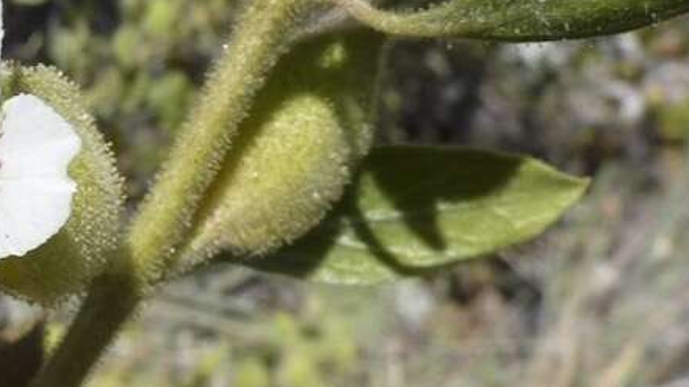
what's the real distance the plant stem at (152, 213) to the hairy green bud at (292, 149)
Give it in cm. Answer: 1.3 centimetres.
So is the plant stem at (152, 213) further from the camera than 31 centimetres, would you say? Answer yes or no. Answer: No.
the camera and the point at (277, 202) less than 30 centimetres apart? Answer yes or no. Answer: Yes.
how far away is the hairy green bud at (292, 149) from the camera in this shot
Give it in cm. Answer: 18.6 centimetres.
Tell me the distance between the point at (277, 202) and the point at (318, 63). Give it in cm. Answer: 1.2 centimetres.
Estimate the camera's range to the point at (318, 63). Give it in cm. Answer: 18.8 centimetres.
